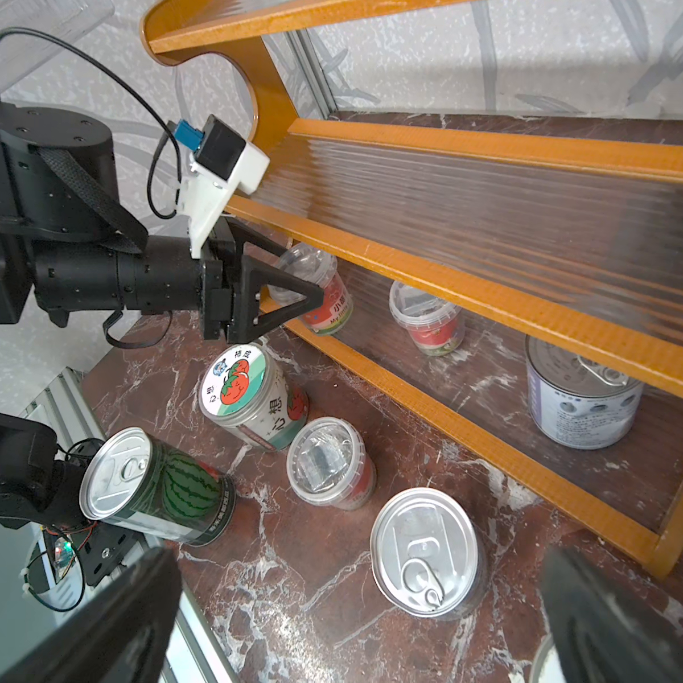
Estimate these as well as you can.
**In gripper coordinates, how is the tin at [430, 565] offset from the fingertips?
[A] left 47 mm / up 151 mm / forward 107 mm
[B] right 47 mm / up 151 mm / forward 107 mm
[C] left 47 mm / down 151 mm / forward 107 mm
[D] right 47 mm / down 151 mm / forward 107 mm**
[D]

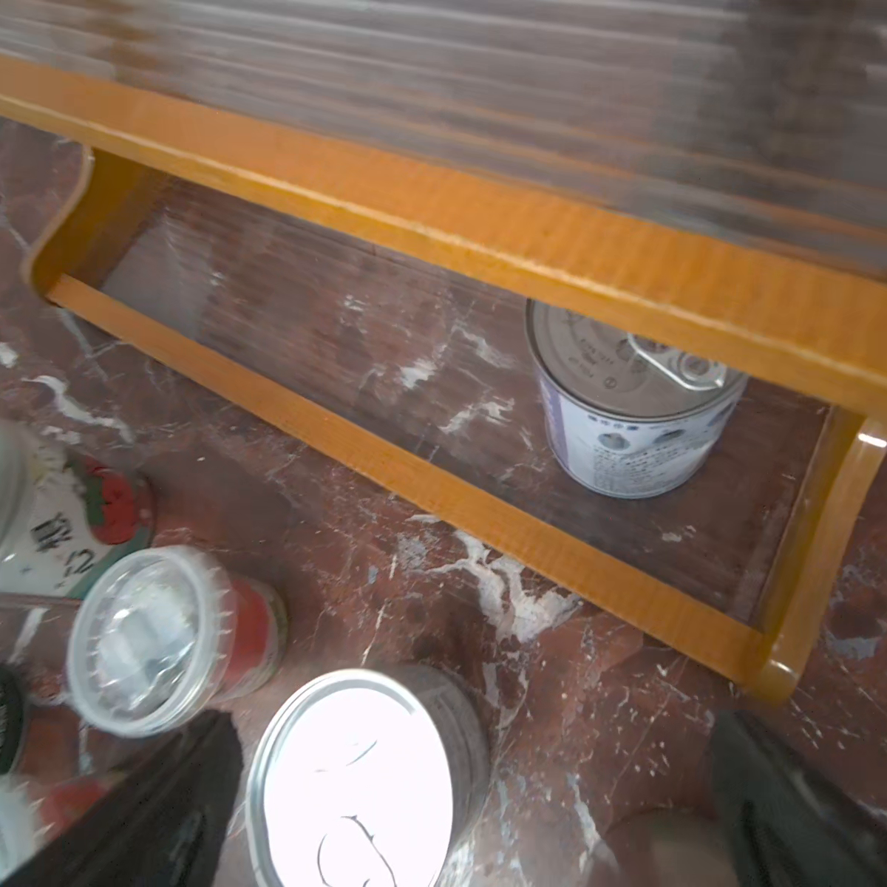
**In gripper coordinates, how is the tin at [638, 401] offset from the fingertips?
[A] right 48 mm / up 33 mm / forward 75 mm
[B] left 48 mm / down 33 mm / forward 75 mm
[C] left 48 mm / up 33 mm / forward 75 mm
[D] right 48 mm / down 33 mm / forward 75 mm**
[A]

